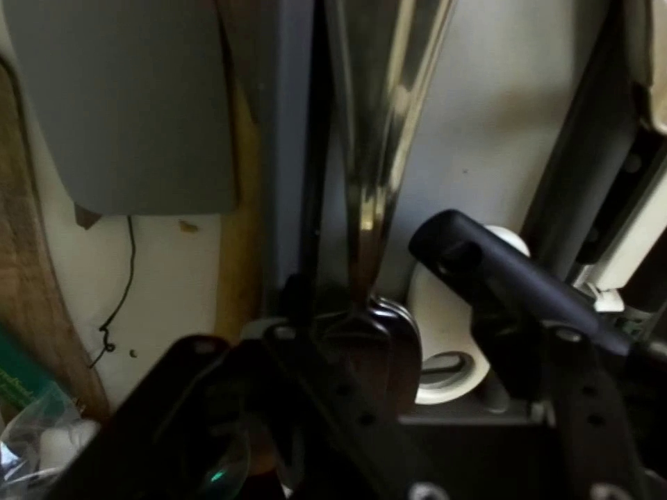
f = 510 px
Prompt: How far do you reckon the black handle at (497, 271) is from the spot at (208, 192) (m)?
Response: 0.097 metres

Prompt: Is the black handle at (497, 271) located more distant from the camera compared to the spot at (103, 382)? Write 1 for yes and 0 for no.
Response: 1

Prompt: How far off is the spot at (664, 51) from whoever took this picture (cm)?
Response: 14.0 centimetres

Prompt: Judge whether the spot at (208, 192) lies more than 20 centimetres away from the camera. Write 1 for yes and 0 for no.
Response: 0

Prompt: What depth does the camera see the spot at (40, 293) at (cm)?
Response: 18.6 centimetres

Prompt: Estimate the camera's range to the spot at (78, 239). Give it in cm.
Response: 17.7 centimetres

